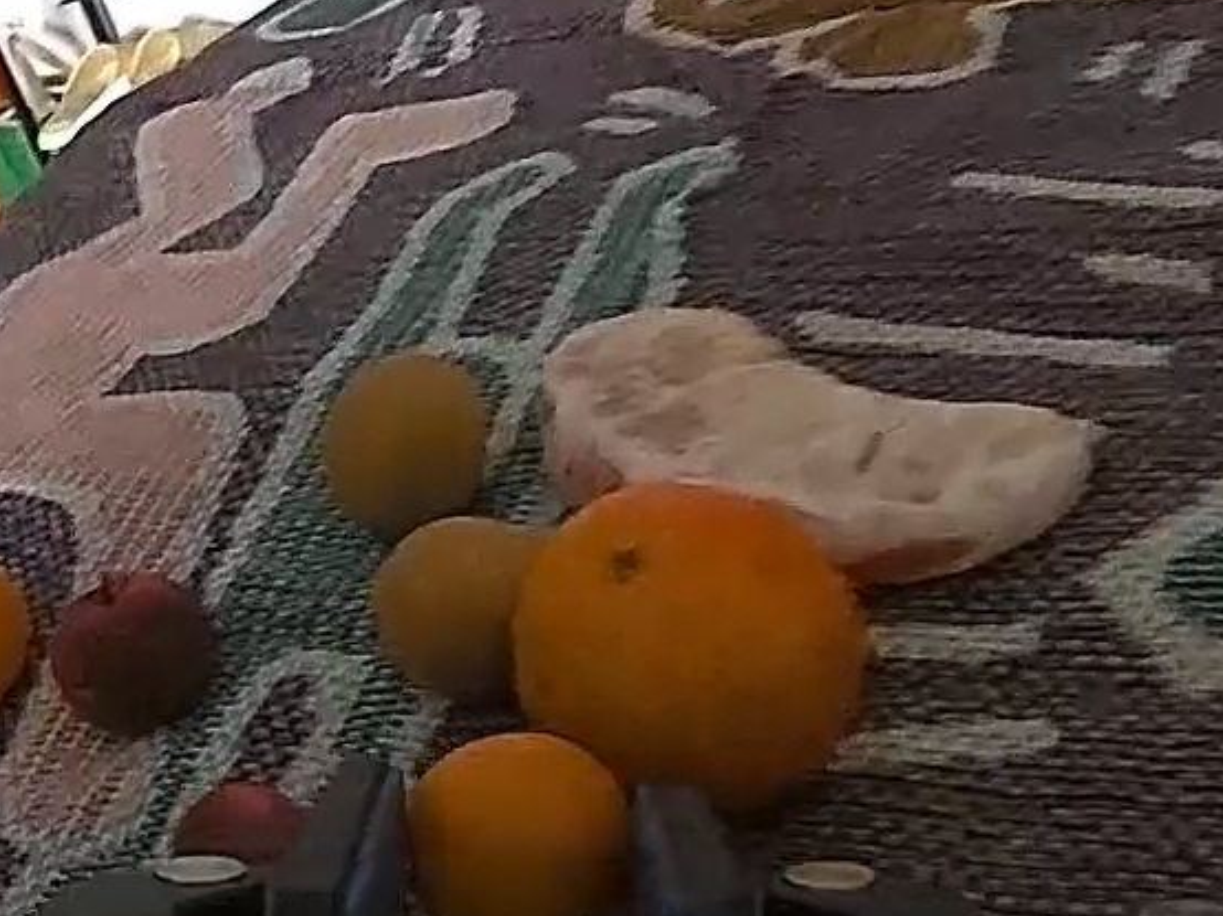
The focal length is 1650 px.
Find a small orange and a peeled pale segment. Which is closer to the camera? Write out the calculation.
Small orange: at (687, 636), depth ≈ 18.3 cm
Peeled pale segment: at (897, 486), depth ≈ 21.4 cm
Comparison: 18.3 < 21.4
Closer to the camera: small orange
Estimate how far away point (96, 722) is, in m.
0.242
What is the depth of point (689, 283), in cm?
29.6
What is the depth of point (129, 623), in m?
0.241
